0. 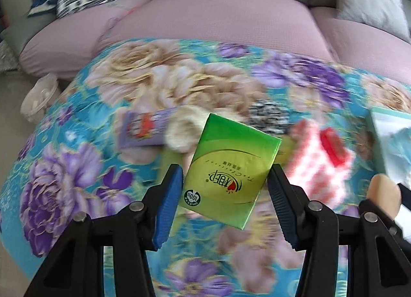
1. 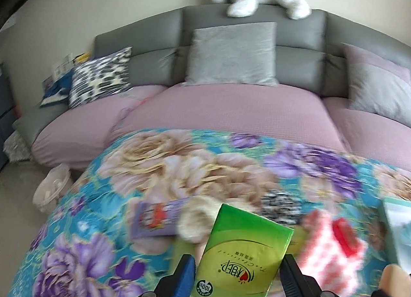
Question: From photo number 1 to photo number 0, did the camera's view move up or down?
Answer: down

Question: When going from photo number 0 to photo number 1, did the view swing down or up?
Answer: up

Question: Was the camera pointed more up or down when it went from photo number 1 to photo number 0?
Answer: down

